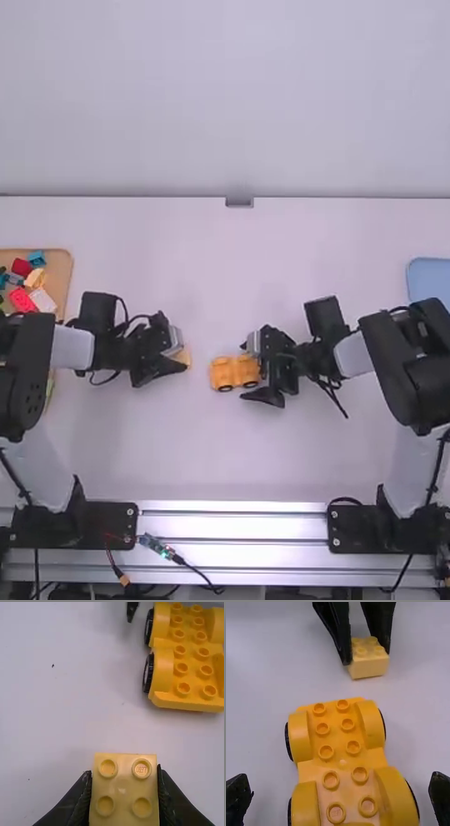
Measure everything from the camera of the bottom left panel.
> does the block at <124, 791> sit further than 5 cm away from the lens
Yes
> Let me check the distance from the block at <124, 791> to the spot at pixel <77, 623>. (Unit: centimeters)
15.1 cm
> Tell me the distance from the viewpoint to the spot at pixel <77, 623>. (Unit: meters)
0.169 m
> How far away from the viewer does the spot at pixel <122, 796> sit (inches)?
3.3 in
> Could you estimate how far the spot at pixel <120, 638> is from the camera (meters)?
0.161 m
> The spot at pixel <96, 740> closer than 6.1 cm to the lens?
No
